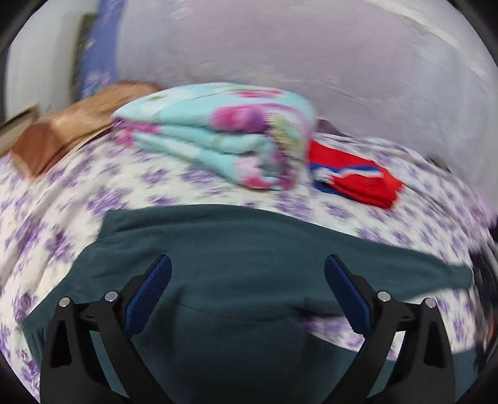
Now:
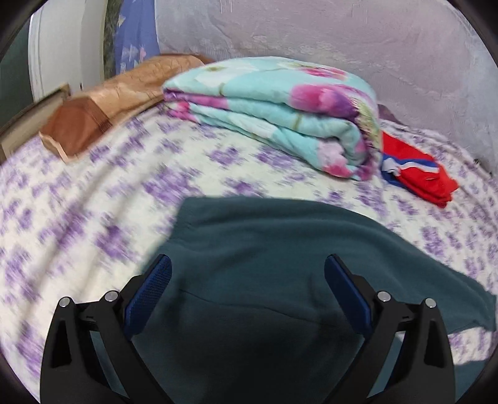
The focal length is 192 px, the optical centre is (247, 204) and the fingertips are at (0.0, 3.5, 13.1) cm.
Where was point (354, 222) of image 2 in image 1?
[252, 222]
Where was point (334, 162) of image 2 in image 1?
[251, 175]
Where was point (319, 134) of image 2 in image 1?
[237, 150]
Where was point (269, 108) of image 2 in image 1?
[195, 131]
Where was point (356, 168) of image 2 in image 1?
[276, 179]
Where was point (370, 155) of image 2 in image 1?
[284, 164]
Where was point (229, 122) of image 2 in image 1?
[163, 146]
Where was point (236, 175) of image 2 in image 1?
[160, 193]
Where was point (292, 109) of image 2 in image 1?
[213, 130]
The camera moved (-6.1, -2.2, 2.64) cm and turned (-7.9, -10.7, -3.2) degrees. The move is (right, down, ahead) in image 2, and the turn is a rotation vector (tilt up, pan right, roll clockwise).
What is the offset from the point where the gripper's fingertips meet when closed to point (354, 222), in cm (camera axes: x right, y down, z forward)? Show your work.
In image 1: (252, 222)
Lens distortion: too large to triangulate
Depth ≈ 17.5 cm
Right of the camera ≈ 11.1 cm
Down from the camera ≈ 1.8 cm
Offset = (right, down, depth) - fingertips = (11.1, 1.8, 17.5) - (0.0, 3.5, 13.1) = (11.1, -1.7, 4.4) cm
If I closed now, would that point be between the fingertips? no
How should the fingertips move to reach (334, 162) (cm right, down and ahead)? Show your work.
In image 1: (251, 175)
Lens distortion: too large to triangulate
Depth ≈ 24.5 cm
Right of the camera ≈ 12.2 cm
Down from the camera ≈ -5.9 cm
Offset = (right, down, depth) - fingertips = (12.2, -5.9, 24.5) - (0.0, 3.5, 13.1) = (12.2, -9.4, 11.4) cm
If I closed now, would that point be between the fingertips? no
